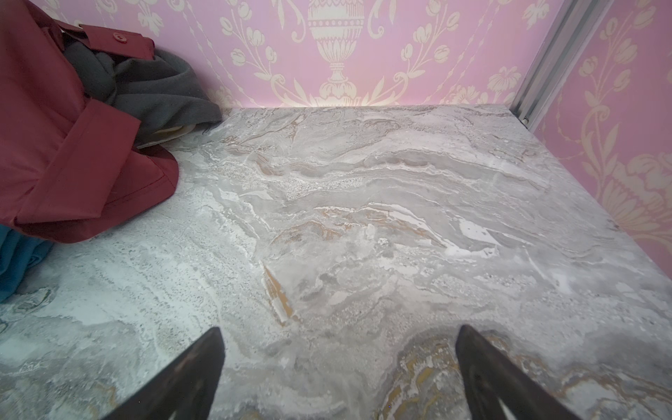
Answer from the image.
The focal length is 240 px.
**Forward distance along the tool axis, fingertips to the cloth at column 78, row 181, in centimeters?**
~11.1 centimetres

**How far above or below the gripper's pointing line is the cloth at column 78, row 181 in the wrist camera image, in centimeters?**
Up 2.0 centimetres

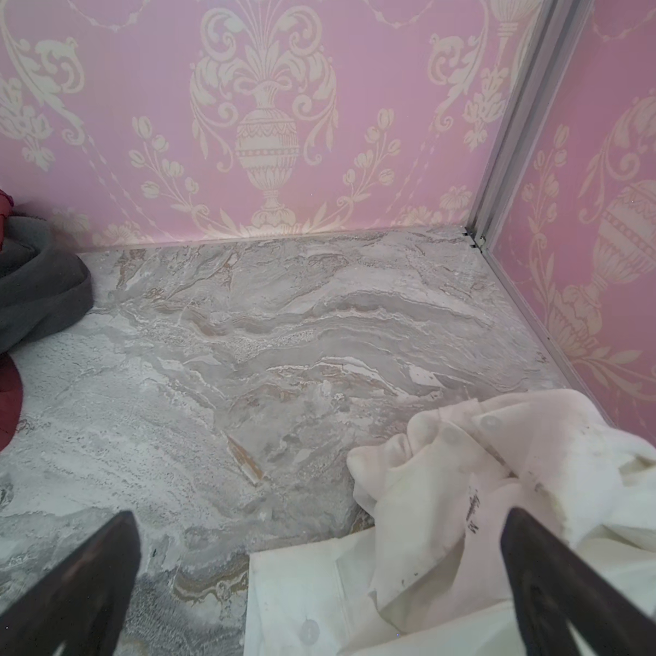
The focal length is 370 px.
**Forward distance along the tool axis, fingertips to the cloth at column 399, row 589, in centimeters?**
~6.2 centimetres

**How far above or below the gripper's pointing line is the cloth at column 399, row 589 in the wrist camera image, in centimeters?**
Down 13.8 centimetres

